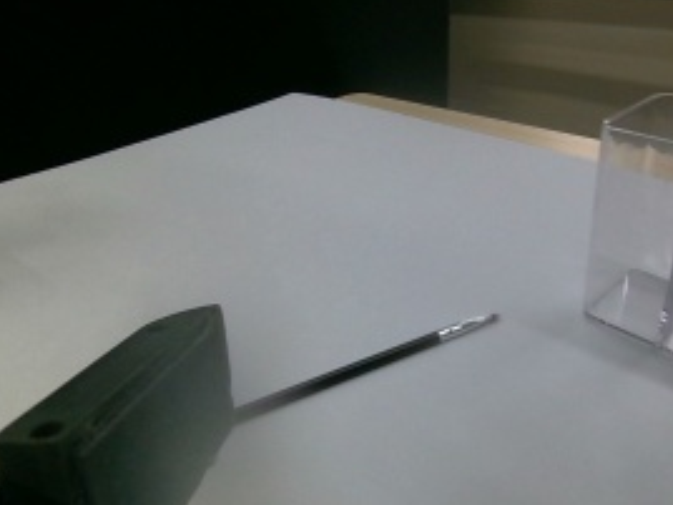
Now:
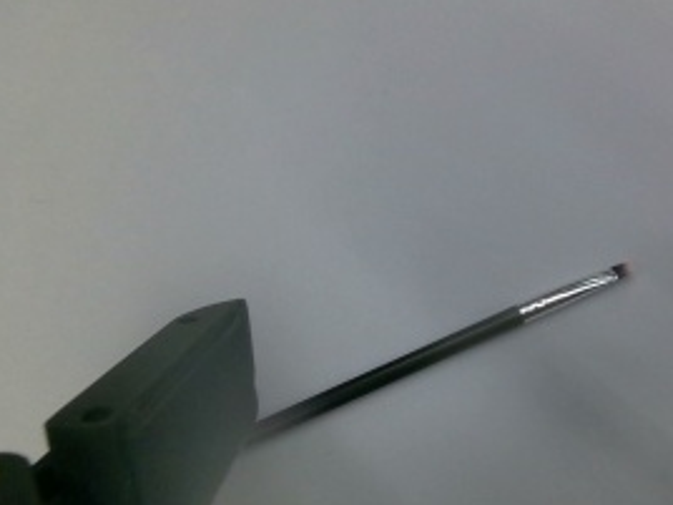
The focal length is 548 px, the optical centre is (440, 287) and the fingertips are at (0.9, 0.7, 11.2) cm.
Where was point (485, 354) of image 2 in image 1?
[417, 360]
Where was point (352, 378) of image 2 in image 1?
[320, 374]
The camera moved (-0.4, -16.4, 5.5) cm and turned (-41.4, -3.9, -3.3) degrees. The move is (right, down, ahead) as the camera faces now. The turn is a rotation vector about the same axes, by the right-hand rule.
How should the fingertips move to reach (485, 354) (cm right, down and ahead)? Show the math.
Same point in image 1: (417, 360)
Lens distortion: small
Corrected for the turn = (417, 360) rotated by (41.4, 3.9, 3.3) degrees = (464, -80)
Disparity in y = -80 − 354 = -434 px
Pixels from centre = -80 − 287 = -367 px
Depth = (focal length × move down − pixels from centre × move ahead) / disparity = (548 × (-16.4) − (-367) × 5.5) / (-434) = (-8987.2 − (-2018.5)) / (-434) = -6968.7 / (-434) = 16.1 cm
Right of the camera = (x − centre x) × depth / focal length = (485 − 440) × 16.1 / 548 = 1.3 cm
Down from the camera = (y − centre y) × depth / focal length = (354 − 287) × 16.1 / 548 = 2.0 cm
From the fingertips = (right, down, depth) − fingertips = (1.3, 2.0, 16.1) − (0.9, 0.7, 11.2) = (0.4, 1.3, 4.9) cm
Between the fingers? no
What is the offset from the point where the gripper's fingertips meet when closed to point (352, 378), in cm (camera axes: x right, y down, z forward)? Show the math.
Same point in image 1: (320, 374)
Lens distortion: small
Corrected for the turn = (320, 374) rotated by (41.4, 3.9, 3.3) degrees = (351, -66)
Disparity in y = -66 − 378 = -444 px
Pixels from centre = -66 − 287 = -353 px
Depth = (focal length × move down − pixels from centre × move ahead) / disparity = (548 × (-16.4) − (-353) × 5.5) / (-444) = (-8987.2 − (-1941.5)) / (-444) = -7045.7 / (-444) = 15.9 cm
Right of the camera = (x − centre x) × depth / focal length = (352 − 440) × 15.9 / 548 = -2.6 cm
Down from the camera = (y − centre y) × depth / focal length = (378 − 287) × 15.9 / 548 = 2.6 cm
From the fingertips = (right, down, depth) − fingertips = (-2.6, 2.6, 15.9) − (0.9, 0.7, 11.2) = (-3.5, 1.9, 4.7) cm
Between the fingers? no
